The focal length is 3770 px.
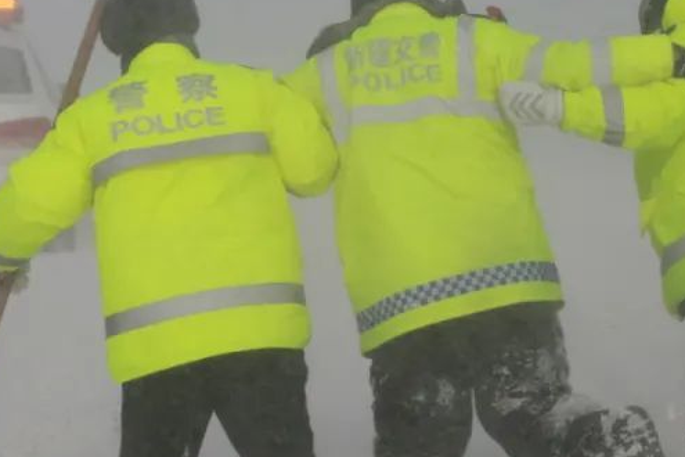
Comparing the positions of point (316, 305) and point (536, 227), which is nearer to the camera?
point (536, 227)

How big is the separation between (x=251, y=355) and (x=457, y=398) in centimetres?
77

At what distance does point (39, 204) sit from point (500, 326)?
1135 mm

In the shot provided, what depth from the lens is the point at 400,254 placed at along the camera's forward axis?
854 centimetres

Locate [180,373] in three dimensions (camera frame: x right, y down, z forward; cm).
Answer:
(-34, 31, 800)

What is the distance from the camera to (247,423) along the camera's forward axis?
8.02 m

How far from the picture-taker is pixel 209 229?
7968 millimetres

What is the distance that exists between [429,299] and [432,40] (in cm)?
58

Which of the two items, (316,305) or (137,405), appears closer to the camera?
(137,405)

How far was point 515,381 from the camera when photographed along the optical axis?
858cm

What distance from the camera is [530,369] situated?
28.2 ft

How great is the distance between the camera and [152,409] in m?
8.05

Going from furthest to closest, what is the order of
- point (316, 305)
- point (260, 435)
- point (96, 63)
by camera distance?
point (316, 305)
point (96, 63)
point (260, 435)

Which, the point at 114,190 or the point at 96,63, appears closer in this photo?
the point at 114,190

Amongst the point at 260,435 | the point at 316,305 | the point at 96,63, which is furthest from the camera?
the point at 316,305

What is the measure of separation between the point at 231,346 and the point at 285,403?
23 centimetres

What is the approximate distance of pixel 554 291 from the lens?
8754 millimetres

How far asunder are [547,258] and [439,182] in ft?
1.34

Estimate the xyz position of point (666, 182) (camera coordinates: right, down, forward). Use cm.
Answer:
(78, -11, 907)

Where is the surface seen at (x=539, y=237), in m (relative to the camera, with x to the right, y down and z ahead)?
(0.46, 0.02, 8.77)

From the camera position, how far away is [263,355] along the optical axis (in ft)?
26.3

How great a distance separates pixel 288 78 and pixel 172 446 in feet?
3.66

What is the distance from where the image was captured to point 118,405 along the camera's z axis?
38.5 ft
